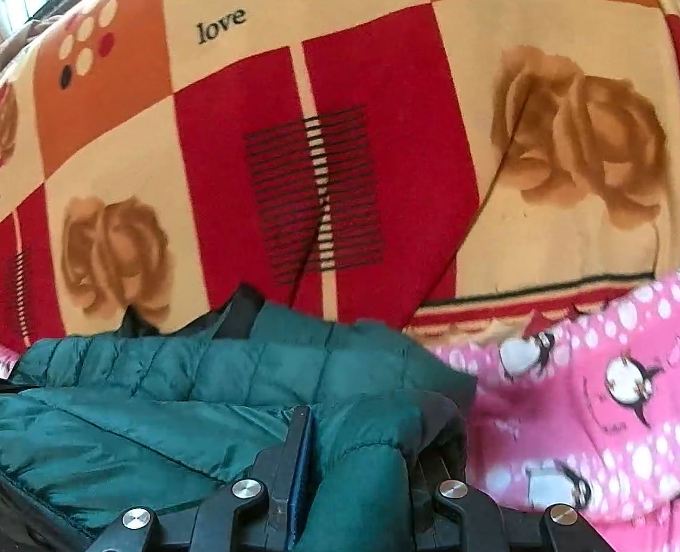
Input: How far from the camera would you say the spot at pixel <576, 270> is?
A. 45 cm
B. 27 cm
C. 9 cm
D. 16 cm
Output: B
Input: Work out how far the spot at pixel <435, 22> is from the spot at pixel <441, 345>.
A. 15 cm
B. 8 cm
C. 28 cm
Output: C
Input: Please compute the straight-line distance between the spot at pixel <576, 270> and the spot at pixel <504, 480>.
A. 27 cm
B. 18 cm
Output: B
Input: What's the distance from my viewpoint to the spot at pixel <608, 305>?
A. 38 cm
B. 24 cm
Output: B
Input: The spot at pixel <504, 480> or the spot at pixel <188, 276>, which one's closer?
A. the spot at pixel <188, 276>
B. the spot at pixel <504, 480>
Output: B
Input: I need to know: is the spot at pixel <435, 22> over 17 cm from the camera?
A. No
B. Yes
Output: B
